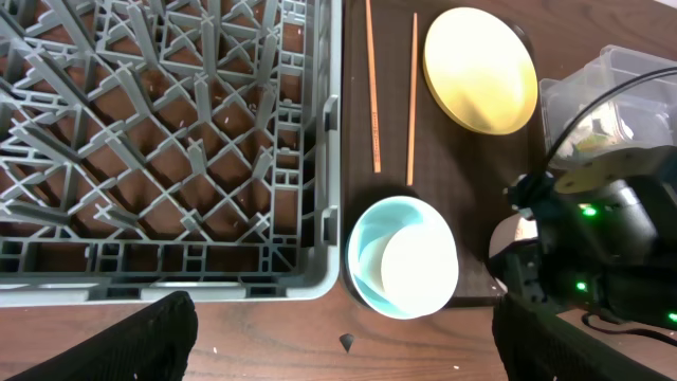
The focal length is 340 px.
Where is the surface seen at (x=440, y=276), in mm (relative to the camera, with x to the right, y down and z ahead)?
(88, 76, 304)

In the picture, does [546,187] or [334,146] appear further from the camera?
[546,187]

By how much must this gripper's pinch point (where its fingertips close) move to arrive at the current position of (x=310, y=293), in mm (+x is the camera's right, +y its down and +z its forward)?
(-22, 42, 158)

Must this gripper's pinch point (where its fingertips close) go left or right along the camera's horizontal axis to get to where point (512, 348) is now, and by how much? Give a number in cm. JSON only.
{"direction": "right", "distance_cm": 4.4}

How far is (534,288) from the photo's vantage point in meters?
0.303

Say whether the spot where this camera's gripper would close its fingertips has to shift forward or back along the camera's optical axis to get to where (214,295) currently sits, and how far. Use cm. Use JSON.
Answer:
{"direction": "forward", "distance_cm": 13.7}

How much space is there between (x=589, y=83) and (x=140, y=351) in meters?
0.549

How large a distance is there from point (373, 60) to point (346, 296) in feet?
0.922

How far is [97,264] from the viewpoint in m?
0.282

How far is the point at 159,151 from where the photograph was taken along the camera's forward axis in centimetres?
31.6

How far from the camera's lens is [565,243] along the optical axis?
11.11 inches

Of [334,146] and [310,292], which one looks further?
[334,146]

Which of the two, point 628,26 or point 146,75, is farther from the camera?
point 628,26

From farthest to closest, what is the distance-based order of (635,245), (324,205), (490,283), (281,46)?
1. (490,283)
2. (281,46)
3. (324,205)
4. (635,245)

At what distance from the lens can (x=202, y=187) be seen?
1.075ft

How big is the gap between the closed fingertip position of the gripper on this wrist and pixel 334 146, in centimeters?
20.1

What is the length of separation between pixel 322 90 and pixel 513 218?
25.8 cm

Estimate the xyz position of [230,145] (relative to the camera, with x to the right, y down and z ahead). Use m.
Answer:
(-0.107, -0.044, 0.331)

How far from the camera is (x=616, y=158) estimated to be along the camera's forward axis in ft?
0.751

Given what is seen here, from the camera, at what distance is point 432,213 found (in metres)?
0.359

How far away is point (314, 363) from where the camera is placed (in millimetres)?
342

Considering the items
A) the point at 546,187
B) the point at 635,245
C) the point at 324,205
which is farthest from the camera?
the point at 546,187

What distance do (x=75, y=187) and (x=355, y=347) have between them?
30.2 cm

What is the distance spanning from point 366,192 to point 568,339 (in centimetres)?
32.5

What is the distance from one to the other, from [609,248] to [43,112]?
452mm

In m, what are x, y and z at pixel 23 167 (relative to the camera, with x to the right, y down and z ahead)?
(-0.267, -0.020, 0.285)

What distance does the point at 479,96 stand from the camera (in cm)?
46.9
